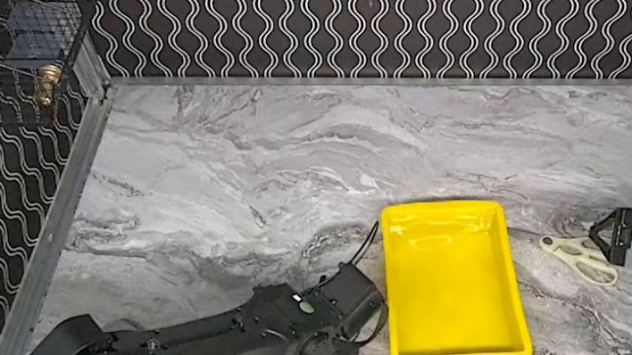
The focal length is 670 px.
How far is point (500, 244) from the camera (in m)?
0.94
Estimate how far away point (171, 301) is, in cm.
96.3
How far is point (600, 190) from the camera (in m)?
1.08
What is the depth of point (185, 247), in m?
1.02
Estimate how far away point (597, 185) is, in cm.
108.8
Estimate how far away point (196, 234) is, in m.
1.03
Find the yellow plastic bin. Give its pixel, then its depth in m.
(455, 300), 0.940 m
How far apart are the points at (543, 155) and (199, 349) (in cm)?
75.4
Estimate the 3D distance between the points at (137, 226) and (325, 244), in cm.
29.7
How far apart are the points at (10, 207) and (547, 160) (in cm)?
84.4
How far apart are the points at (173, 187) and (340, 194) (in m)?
0.28
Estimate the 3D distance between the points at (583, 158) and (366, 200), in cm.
37.5
